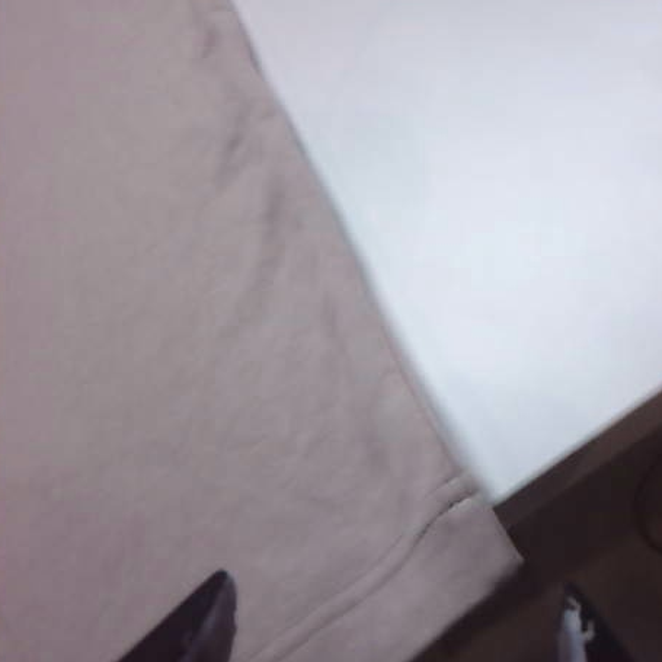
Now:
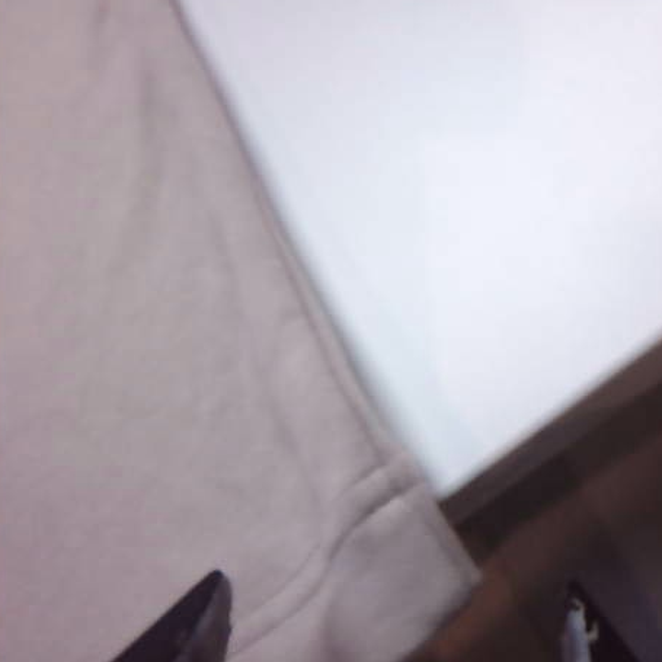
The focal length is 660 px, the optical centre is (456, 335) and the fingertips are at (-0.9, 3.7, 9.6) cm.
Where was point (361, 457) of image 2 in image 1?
[444, 468]
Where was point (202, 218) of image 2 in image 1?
[316, 300]
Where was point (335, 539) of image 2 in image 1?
[421, 526]
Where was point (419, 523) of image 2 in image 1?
[484, 515]
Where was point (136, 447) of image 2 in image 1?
[232, 472]
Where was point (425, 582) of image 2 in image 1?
[485, 555]
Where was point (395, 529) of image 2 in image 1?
[467, 519]
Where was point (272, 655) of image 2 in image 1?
[354, 625]
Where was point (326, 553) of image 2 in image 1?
[412, 539]
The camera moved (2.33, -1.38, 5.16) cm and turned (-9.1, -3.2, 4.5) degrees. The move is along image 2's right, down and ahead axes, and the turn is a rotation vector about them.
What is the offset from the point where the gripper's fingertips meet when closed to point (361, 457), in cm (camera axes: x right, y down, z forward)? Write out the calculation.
Match in image 1: (444, 468)
Lens distortion: small
Corrected for the turn = (444, 468) rotated by (9.1, 3.2, -4.5) degrees = (487, 361)
Shift in x = 487 − 361 = 126 px
Pixels from centre = 487 − 456 = 31 px
Depth = (focal length × move right − pixels from centre × move ahead) ÷ shift = (660 × 2.33 − 31 × 5.16) ÷ 126 = (1537.8 − 159.96) ÷ 126 = 1377.84 ÷ 126 = 10.9 cm
Right of the camera = (x − centre x) × depth ÷ focal length = (361 − 456) × 10.9 ÷ 660 = -1.6 cm
Down from the camera = (y − centre y) × depth ÷ focal length = (457 − 335) × 10.9 ÷ 660 = 2.0 cm
Offset = (right, down, depth) − fingertips = (-1.6, 2.0, 10.9) − (-0.9, 3.7, 9.6) = (-0.7, -1.7, 1.3) cm
Between the fingers? no
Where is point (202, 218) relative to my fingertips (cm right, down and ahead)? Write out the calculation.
Match in image 1: (316, 300)
Lens distortion: small
Corrected for the turn = (316, 300) rotated by (9.1, 3.2, -4.5) degrees = (345, 204)
Shift in x = 345 − 202 = 143 px
Pixels from centre = 345 − 456 = -111 px
Depth = (focal length × move right − pixels from centre × move ahead) ÷ shift = (660 × 2.33 − (-111) × 5.16) ÷ 143 = (1537.8 − (-572.76)) ÷ 143 = 2110.56 ÷ 143 = 14.8 cm
Right of the camera = (x − centre x) × depth ÷ focal length = (202 − 456) × 14.8 ÷ 660 = -5.7 cm
Down from the camera = (y − centre y) × depth ÷ focal length = (218 − 335) × 14.8 ÷ 660 = -2.6 cm
Offset = (right, down, depth) − fingertips = (-5.7, -2.6, 14.8) − (-0.9, 3.7, 9.6) = (-4.8, -6.3, 5.2) cm
Between the fingers? no
